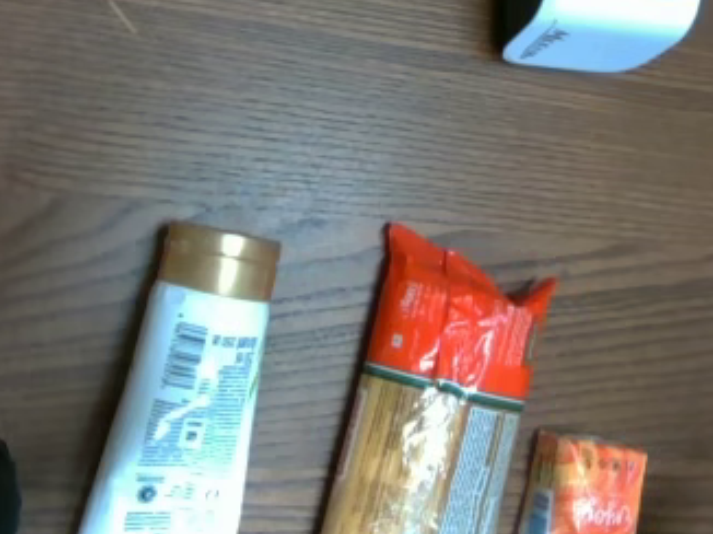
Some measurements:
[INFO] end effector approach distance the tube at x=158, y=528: 13.2 centimetres
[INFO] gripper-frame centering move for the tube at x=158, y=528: left: 9.0 centimetres; down: 16.2 centimetres
